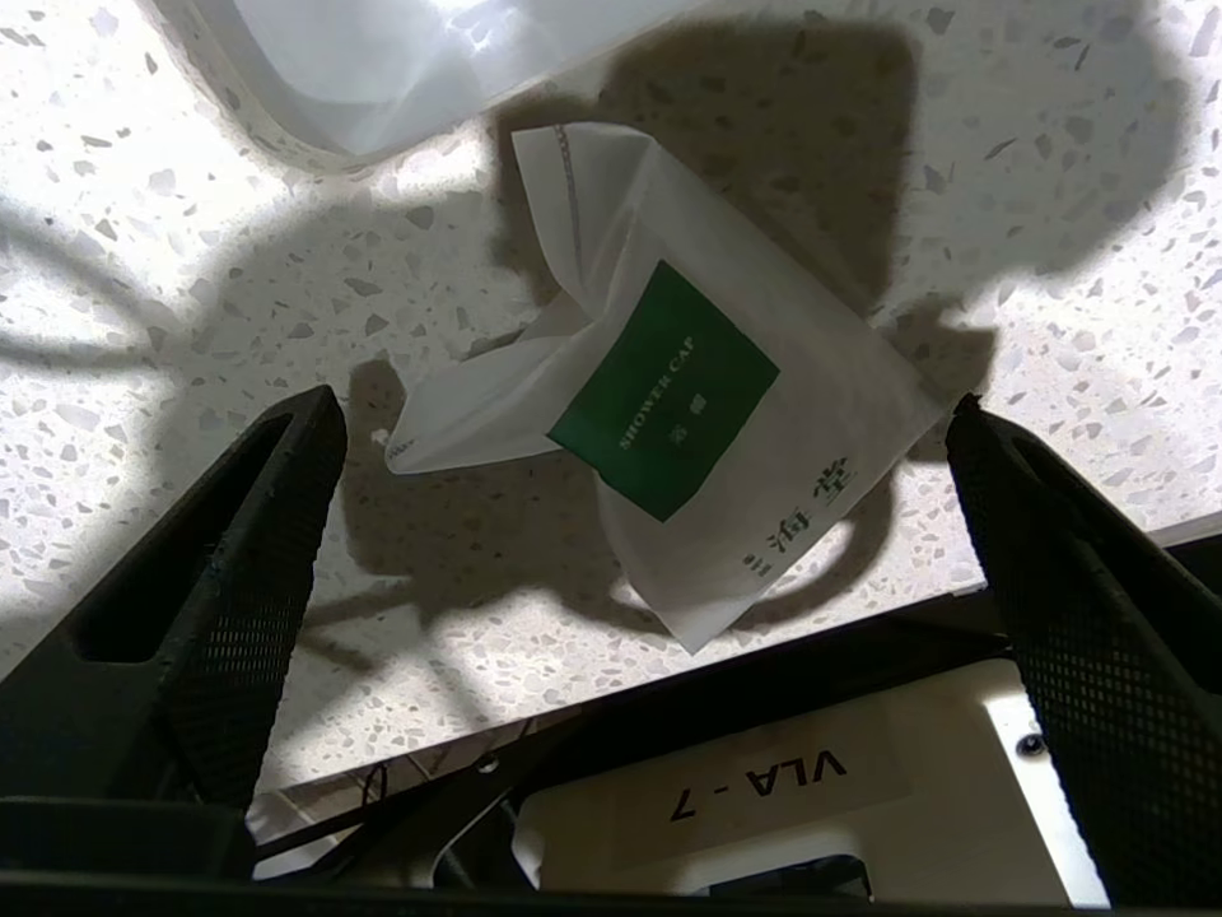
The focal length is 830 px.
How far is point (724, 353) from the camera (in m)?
0.118
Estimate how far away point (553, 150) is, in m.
0.111
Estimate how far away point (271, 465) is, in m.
0.102
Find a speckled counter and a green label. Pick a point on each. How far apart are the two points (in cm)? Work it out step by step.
Speckled counter: pixel (22, 383), depth ≈ 15.2 cm
Green label: pixel (663, 383), depth ≈ 11.3 cm
Gap in the image plane ≈ 11.4 cm
Depth gap = 15.2 - 11.3 = 3.9 cm
Total distance = sqrt(gap in the image plane^2 + depth gap^2) = sqrt(11.4^2 + 3.9^2) = 12.0 cm
